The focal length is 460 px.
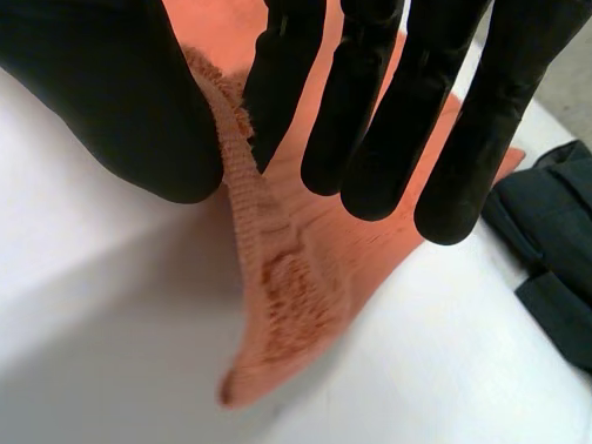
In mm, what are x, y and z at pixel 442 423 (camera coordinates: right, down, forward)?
(66, 91, 205)

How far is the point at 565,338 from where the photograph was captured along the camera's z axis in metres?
0.276

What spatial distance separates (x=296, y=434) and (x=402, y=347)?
7.5 centimetres

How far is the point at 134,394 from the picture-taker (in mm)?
150

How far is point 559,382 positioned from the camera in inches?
10.44

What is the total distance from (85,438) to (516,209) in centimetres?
27.1

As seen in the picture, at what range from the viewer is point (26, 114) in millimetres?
191

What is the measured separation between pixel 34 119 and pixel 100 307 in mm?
88

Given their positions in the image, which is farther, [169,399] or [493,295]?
[493,295]

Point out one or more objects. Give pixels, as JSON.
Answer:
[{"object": "towel", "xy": [286, 271]}]

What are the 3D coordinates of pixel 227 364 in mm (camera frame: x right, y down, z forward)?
(-25, 53, 171)

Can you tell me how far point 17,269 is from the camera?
155mm

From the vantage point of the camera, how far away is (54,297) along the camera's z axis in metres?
0.155

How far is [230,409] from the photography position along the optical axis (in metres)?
0.160

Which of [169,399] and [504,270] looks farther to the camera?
[504,270]

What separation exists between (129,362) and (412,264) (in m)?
0.163

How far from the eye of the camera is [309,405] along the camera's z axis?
0.179 metres

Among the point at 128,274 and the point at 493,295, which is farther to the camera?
the point at 493,295
